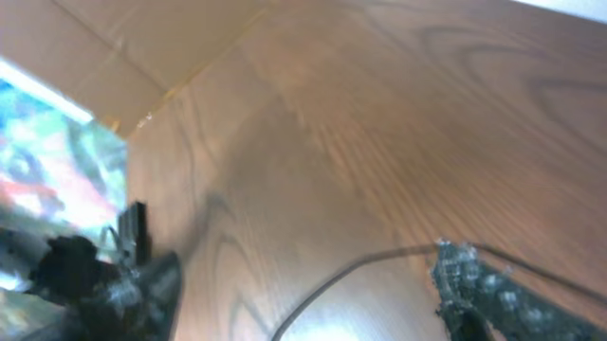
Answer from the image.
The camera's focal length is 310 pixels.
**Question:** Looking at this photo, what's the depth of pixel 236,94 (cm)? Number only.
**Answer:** 71.9

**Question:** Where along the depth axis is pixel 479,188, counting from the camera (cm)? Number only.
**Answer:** 33.6

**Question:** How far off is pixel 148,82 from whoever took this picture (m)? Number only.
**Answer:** 0.886

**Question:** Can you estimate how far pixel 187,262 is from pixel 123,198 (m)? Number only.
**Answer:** 0.725

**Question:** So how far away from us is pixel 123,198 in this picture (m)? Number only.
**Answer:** 1.097

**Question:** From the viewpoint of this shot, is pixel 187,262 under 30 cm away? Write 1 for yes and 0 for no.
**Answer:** 0

